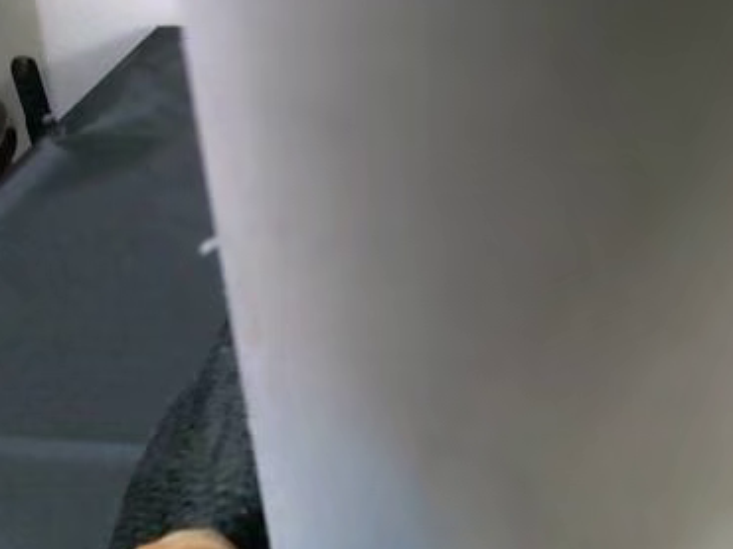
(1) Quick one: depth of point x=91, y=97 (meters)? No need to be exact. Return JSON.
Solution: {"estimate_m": 0.54}
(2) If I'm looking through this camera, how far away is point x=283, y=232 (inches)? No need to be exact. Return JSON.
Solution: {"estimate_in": 2}
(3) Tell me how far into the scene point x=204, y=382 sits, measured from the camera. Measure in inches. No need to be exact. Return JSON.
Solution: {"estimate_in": 3}
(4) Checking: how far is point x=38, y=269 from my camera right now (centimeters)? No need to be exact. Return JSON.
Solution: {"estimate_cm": 38}
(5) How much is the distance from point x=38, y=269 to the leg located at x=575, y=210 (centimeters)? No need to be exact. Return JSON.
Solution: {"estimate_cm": 38}
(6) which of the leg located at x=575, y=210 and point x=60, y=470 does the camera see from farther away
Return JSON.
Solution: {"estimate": "point x=60, y=470"}
